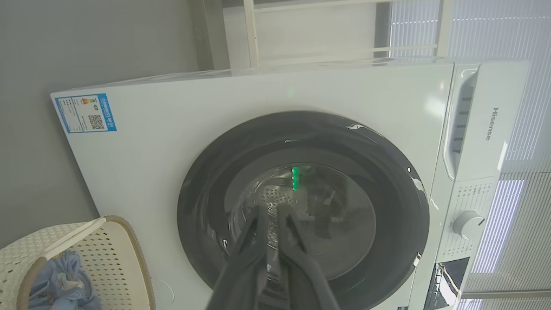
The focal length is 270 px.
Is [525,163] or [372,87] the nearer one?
[372,87]

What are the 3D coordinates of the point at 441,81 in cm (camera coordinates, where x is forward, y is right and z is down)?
(38.9, 24.3, -10.7)

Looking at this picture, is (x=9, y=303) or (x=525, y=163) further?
(x=525, y=163)

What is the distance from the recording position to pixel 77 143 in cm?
48.8

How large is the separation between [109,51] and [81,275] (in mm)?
493

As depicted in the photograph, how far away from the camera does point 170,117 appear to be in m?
0.450

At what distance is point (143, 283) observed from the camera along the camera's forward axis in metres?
0.519

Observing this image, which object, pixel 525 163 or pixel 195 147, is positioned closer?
pixel 195 147

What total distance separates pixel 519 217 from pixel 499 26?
960 millimetres

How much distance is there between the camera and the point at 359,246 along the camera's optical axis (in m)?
0.522

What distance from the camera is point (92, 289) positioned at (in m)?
0.489

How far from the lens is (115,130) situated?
46.9 cm

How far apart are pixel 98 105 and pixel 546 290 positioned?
2.319 metres

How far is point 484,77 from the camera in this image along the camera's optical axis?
1.257ft

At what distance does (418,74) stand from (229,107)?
0.287 metres

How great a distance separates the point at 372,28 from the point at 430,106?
0.778 meters

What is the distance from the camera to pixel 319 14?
3.454ft

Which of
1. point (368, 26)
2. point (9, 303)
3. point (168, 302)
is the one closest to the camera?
point (9, 303)

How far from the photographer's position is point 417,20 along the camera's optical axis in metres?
1.011

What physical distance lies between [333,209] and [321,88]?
0.796ft

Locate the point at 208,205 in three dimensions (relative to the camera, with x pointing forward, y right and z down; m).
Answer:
(0.485, -0.121, 0.093)

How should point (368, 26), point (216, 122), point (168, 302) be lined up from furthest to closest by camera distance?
point (368, 26) > point (168, 302) > point (216, 122)

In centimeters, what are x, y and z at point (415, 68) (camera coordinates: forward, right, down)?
(38.5, 20.2, -12.4)
